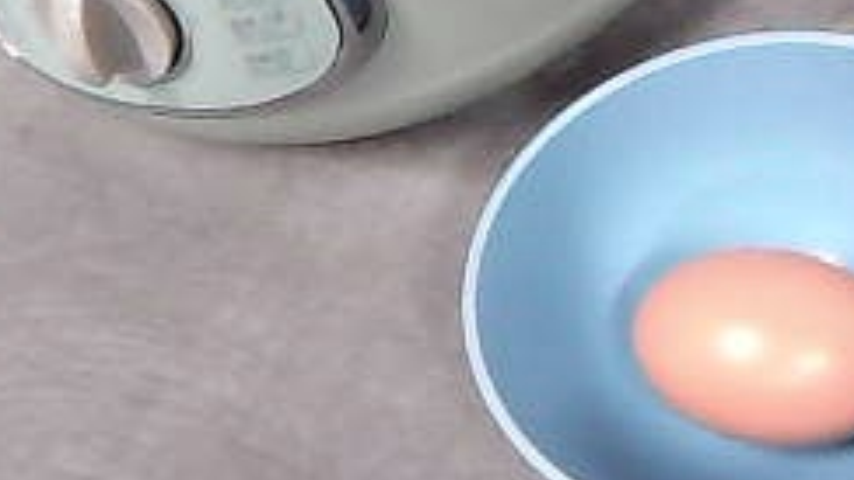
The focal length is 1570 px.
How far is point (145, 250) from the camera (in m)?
0.452
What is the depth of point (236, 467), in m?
0.408
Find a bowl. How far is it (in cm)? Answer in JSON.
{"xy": [848, 148], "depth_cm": 35.4}
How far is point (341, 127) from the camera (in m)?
0.414
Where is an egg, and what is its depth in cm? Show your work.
Position in the image: (771, 348)
Edge pixels: (775, 250), (775, 443)
Apparent size = 443 - 250 = 193 px
True size: about 4.2 cm
Distance from the camera = focal length * true size / apparent size = 1570 * 4.2 / 193 = 34.2 cm
